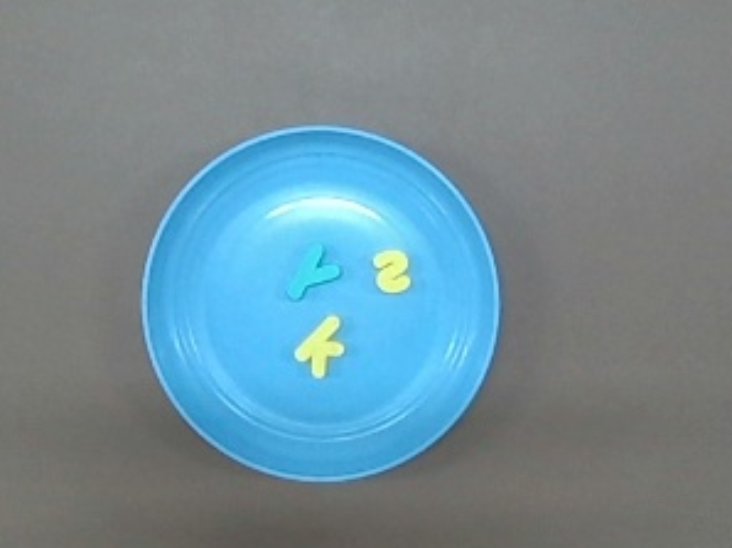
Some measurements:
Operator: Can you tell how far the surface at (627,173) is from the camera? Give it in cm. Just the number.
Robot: 55
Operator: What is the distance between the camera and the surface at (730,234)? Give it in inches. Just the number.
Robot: 22
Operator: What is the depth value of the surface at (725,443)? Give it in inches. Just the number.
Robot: 22
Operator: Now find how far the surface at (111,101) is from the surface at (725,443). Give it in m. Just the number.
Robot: 0.41
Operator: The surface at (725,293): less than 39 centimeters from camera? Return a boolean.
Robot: False
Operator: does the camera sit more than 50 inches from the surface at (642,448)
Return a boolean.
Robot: False
